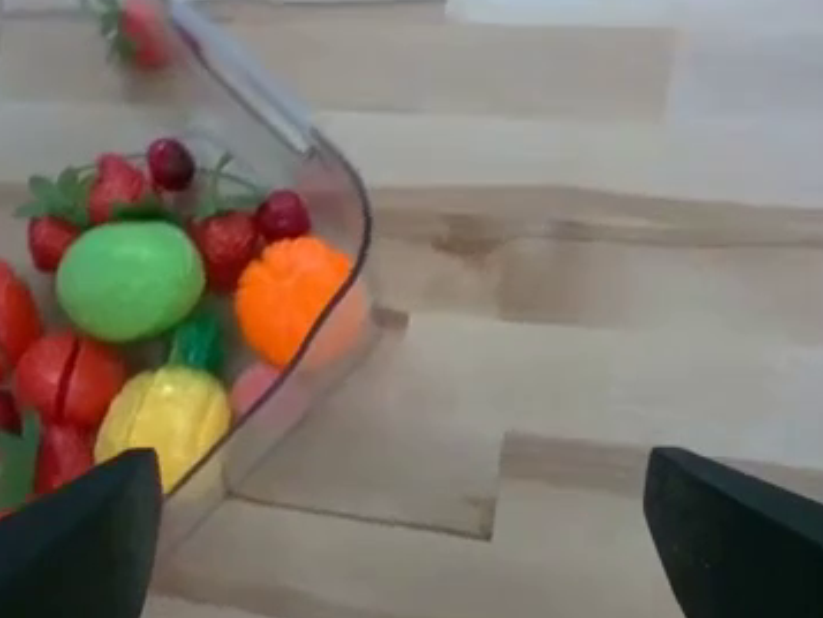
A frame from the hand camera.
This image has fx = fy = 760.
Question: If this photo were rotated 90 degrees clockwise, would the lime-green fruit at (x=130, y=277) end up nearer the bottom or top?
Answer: Top.

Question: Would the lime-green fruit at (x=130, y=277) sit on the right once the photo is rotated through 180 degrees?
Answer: Yes.

